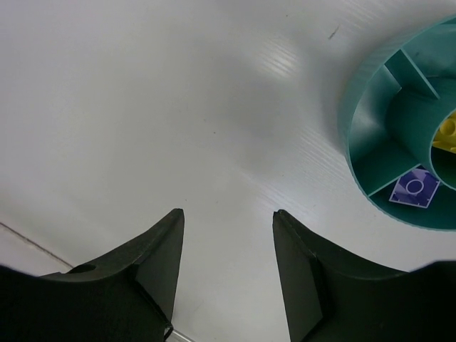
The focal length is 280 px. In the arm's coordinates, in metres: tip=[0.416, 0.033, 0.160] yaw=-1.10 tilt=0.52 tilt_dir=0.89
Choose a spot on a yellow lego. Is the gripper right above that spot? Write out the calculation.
Yellow lego: at (444, 142)
Where the gripper would land: (265, 136)
Gap right in the image: about 0.132 m
Gap up in the image: about 0.025 m (as if seen from straight overhead; perspective puts the point's pixel below the landing spot)
Image right, in the arm's axes = (cos(yaw), sin(yaw)) = (cos(-1.10), sin(-1.10)) = (0.454, -0.891)
Image up, in the arm's axes = (-sin(yaw), cos(yaw)) = (0.891, 0.454)
Move = gap right * image right + gap up * image up = 0.132 * (0.454, -0.891) + 0.025 * (0.891, 0.454) = (0.082, -0.106) m
Goal = tip + move = (0.416, 0.033) + (0.082, -0.106) = (0.498, -0.073) m
Length of the move = sqrt(0.082^2 + (-0.106)^2) = 0.134 m
Lined up (within 0.02 m)? 0.134 >= 0.02, so no
